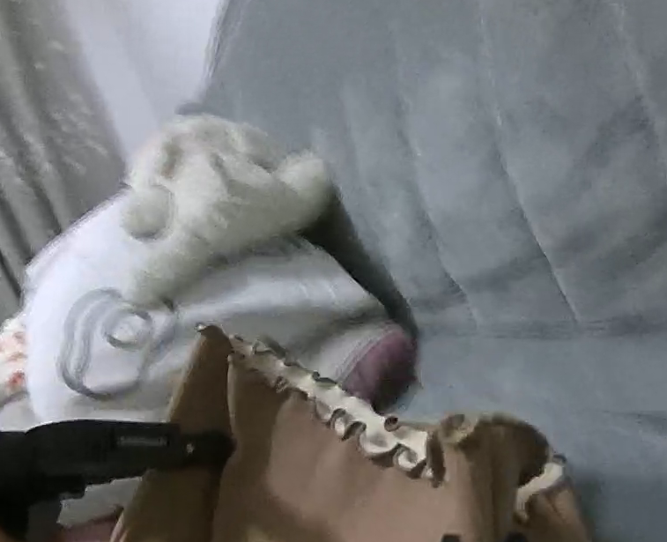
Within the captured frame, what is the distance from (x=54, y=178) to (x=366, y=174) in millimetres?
2157

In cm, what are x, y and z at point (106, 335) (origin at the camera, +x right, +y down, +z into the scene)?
(-23.4, 5.6, 64.3)

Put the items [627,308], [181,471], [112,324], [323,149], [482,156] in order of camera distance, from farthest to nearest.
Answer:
[323,149] > [112,324] > [482,156] > [627,308] > [181,471]

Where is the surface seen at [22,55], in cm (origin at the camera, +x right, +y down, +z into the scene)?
(-132.7, -93.8, 242.8)

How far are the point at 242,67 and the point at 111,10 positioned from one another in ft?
6.27

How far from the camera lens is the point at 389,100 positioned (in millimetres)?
580

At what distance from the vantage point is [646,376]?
1.138 feet

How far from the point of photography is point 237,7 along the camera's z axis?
3.309ft

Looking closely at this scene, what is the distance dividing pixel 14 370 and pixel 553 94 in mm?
683

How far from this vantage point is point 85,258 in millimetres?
772

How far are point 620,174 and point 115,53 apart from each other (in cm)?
266.5

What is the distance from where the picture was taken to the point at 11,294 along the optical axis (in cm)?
233.9

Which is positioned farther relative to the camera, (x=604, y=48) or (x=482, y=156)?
(x=482, y=156)

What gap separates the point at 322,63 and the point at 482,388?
416 millimetres

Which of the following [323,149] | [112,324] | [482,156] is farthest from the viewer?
[323,149]

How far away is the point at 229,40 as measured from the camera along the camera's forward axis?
3.665ft

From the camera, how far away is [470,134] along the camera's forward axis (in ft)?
1.53

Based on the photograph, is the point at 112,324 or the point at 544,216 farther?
the point at 112,324

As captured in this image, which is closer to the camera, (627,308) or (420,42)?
(627,308)

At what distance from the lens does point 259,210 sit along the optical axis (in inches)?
27.48

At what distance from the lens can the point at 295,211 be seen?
28.61 inches

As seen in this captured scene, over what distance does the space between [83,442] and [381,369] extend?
0.40 metres

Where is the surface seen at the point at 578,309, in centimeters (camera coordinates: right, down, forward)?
(16.4, 2.4, 41.9)
